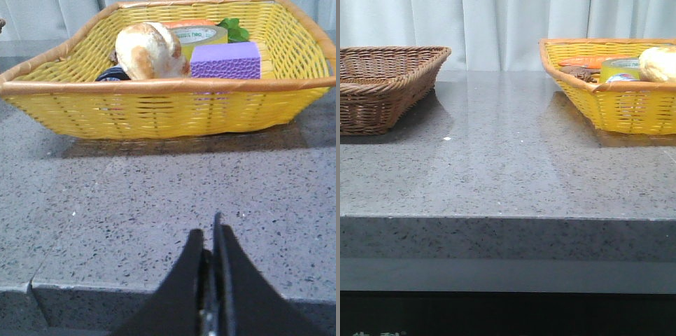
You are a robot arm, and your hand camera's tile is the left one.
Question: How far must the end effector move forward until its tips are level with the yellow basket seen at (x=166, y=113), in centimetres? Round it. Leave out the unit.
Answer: 18

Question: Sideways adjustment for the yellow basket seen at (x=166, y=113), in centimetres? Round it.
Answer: 4 left

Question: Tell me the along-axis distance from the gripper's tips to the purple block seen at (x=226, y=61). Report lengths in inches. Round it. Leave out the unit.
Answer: 8

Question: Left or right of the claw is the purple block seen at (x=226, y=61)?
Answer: right

